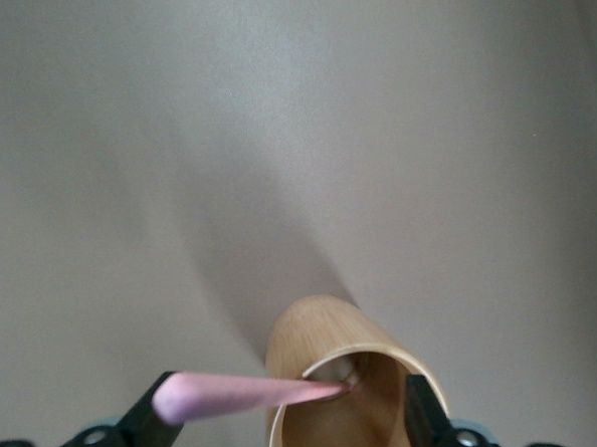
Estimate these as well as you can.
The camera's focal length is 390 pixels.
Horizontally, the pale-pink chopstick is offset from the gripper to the left.
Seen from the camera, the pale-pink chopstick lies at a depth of 10.6 centimeters.
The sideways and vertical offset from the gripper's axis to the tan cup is 2.5 centimeters to the right and 6.3 centimeters down.
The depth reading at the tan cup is 22.9 centimeters.
